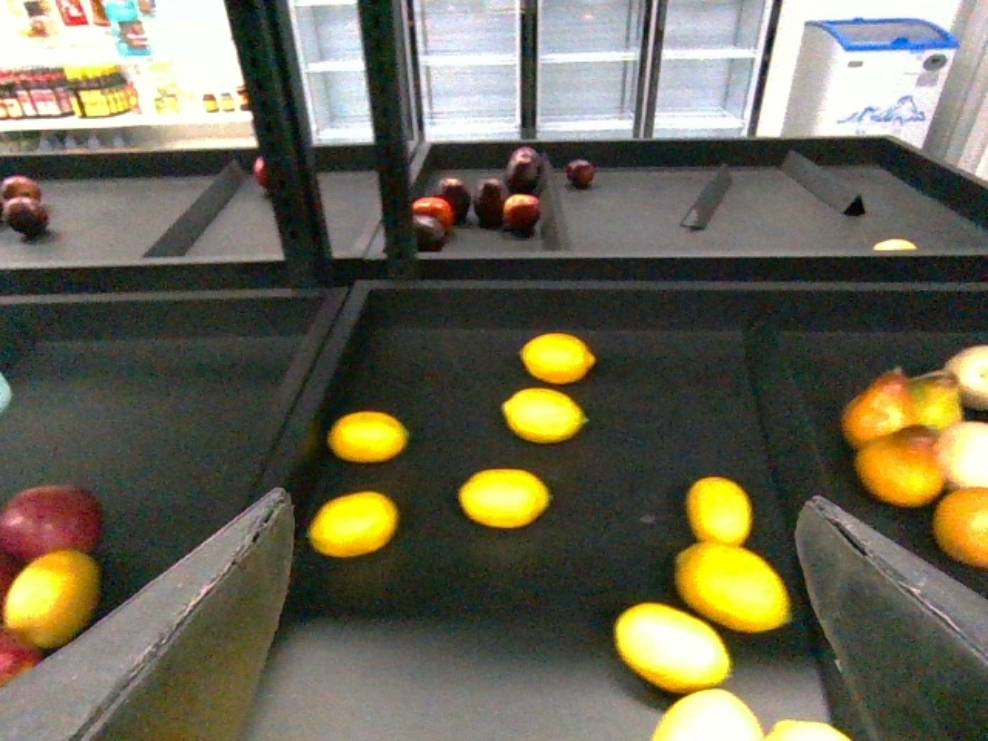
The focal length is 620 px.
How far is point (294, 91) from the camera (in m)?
0.781
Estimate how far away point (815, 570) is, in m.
0.095
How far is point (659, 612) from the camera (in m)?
0.484
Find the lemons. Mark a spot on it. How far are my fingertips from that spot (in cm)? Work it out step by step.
Where the fingertips would meet: at (542, 516), depth ≈ 10.0 cm
Lemons: at (507, 496), depth ≈ 61.0 cm
Ahead = object depth − fingertip depth = 61.0 − 10.0 = 51.0 cm
Right of the fingertips ≈ 0.5 cm
Down from the fingertips ≈ 9.5 cm
Total distance = √(ahead² + right² + down²) = √(51.0² + 0.5² + 9.5²) = 51.9 cm
